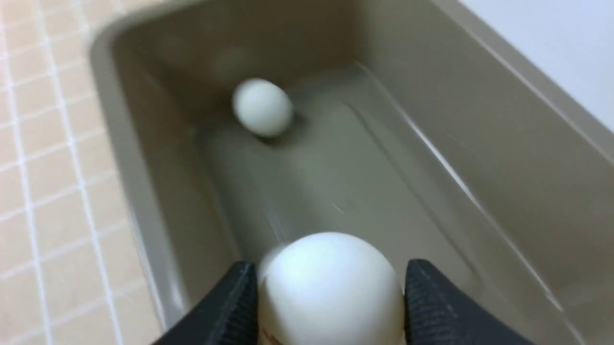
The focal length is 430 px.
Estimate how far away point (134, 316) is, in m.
0.27
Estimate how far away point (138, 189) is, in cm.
21.1
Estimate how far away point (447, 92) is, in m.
0.29
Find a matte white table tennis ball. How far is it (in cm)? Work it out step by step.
Pixel: (329, 293)
Endpoints: (259, 288), (401, 288)
Size in pixels = 401 - 259 = 142 px
Physical size: about 3.6 cm
Distance = focal length * physical size / size in pixels = 430 * 3.6 / 142 = 10.9 cm
